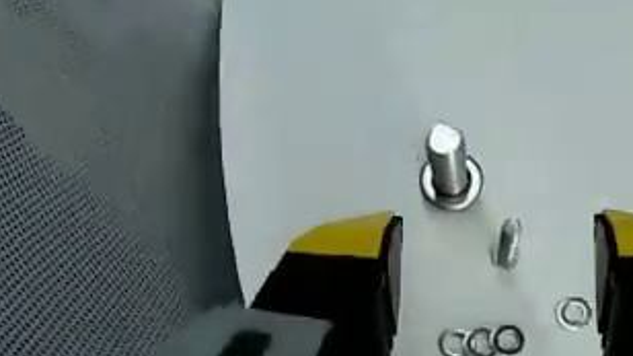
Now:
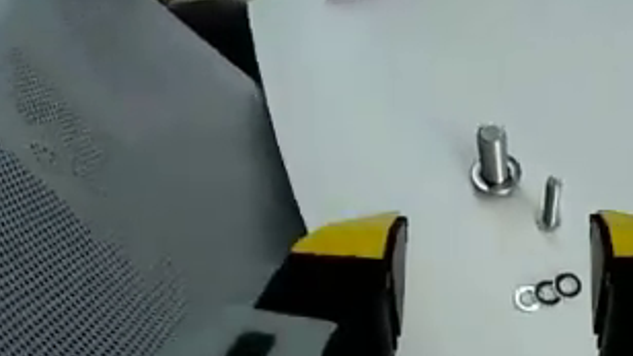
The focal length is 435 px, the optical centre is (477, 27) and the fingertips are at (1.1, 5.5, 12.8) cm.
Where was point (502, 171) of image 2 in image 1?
[458, 181]
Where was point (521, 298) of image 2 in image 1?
[451, 345]
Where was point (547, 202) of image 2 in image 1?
[504, 239]
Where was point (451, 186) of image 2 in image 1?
[399, 180]
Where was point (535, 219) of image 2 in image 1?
[489, 250]
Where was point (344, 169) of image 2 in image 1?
[284, 132]
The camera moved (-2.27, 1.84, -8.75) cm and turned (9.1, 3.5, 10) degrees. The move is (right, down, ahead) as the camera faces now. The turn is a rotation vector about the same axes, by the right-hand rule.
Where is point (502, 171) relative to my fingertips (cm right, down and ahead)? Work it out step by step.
In image 1: (458, 181)
Lens distortion: small
Corrected for the turn = (458, 181) rotated by (-9.1, -3.5, -10) degrees = (464, 268)
Shift in y = 268 - 171 = 97 px
Pixels from centre = 268 - 27 = 241 px
Depth = (focal length × move down - pixels from centre × move ahead) / shift = (435 × 1.84 - 241 × (-8.75)) / 97 = (800.4 - (-2108.75)) / 97 = 2909.15 / 97 = 30.0 cm
Right of the camera ≈ 1.8 cm
Down from the camera ≈ 10.3 cm
From the fingertips = (right, down, depth) - fingertips = (1.8, 10.3, 30.0) - (1.1, 5.5, 12.8) = (0.7, 4.8, 17.2) cm
Between the fingers? no
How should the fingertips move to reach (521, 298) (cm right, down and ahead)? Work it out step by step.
In image 1: (451, 345)
Lens distortion: too large to triangulate
Depth ≈ 24.6 cm
Right of the camera ≈ 2.8 cm
Down from the camera ≈ 17.9 cm
From the fingertips = (right, down, depth) - fingertips = (2.8, 17.9, 24.6) - (1.1, 5.5, 12.8) = (1.7, 12.4, 11.8) cm
Between the fingers? no
